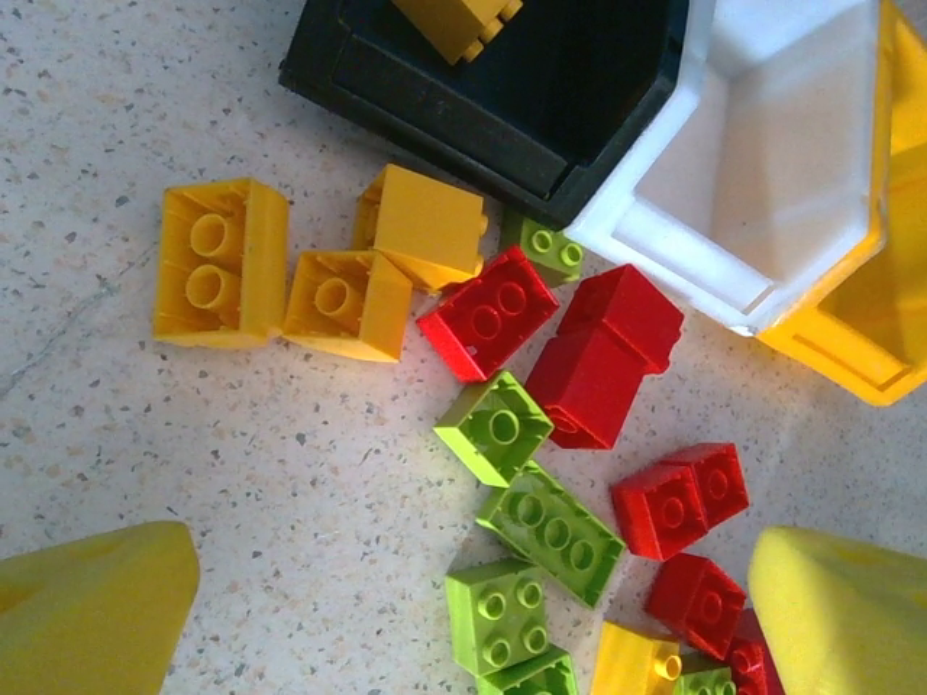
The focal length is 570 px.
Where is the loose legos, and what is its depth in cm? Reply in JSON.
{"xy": [594, 362], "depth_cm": 22.4}
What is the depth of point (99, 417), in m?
0.169
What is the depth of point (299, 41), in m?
0.175
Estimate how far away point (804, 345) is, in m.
0.286
